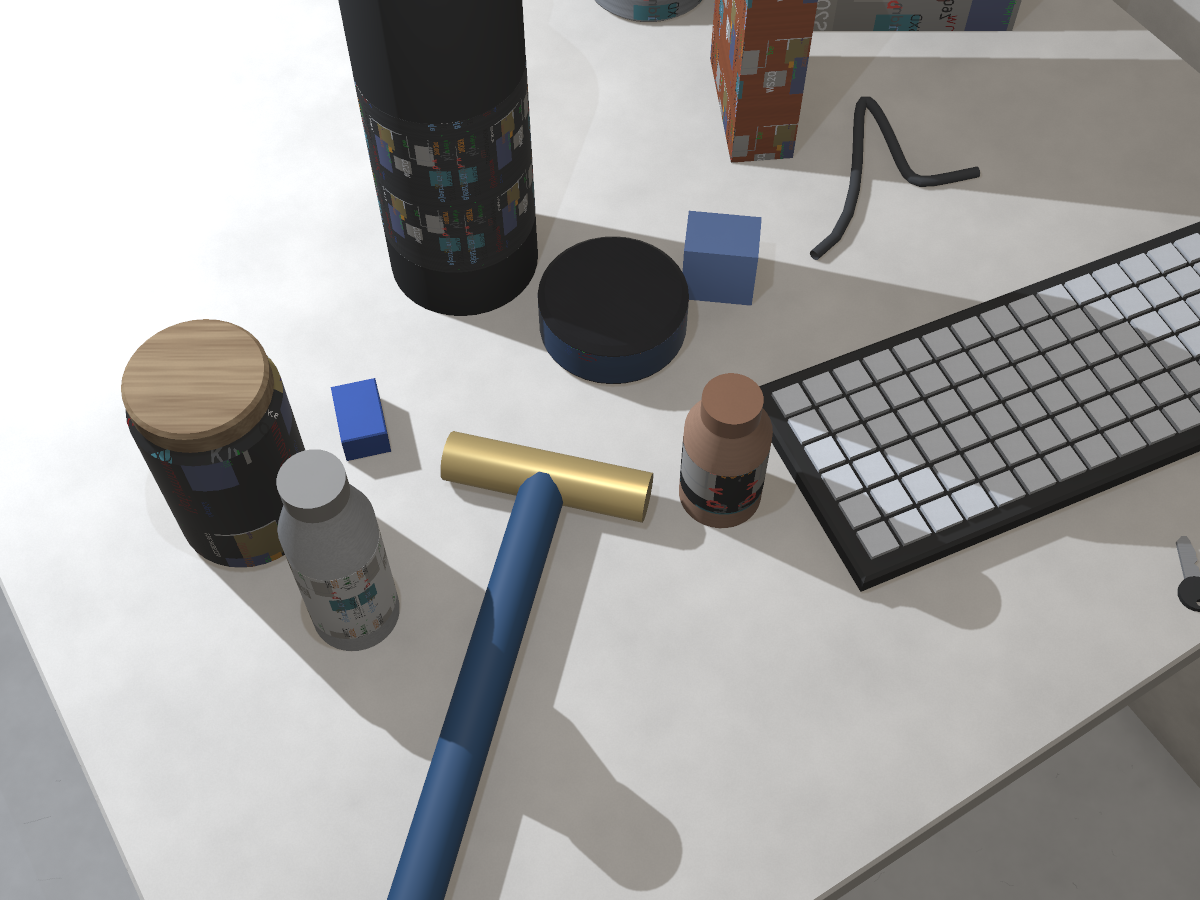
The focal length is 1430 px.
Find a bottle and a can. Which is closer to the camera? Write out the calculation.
Bottle: pixel (335, 552), depth ≈ 64.0 cm
Can: pixel (613, 309), depth ≈ 79.3 cm
Comparison: 64.0 < 79.3
Closer: bottle
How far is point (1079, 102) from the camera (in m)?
0.924
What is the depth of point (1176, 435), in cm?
77.3
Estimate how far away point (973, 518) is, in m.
0.746
